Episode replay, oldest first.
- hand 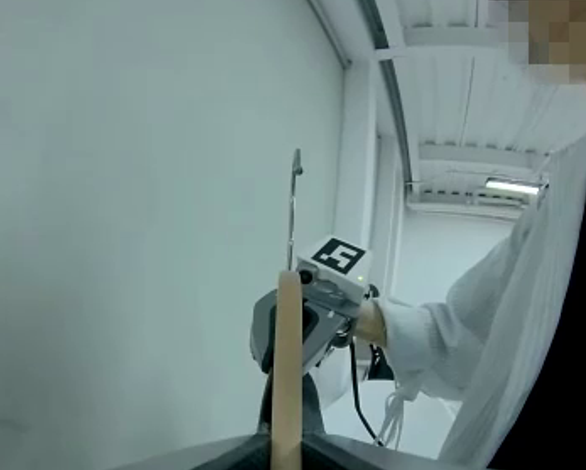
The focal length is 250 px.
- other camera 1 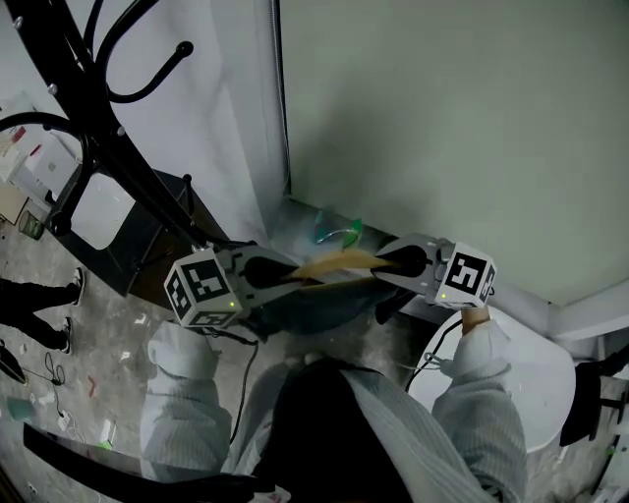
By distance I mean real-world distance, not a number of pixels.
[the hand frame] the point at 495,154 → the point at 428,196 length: 1.80 m
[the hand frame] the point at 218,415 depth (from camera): 0.61 m
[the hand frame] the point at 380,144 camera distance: 2.56 m
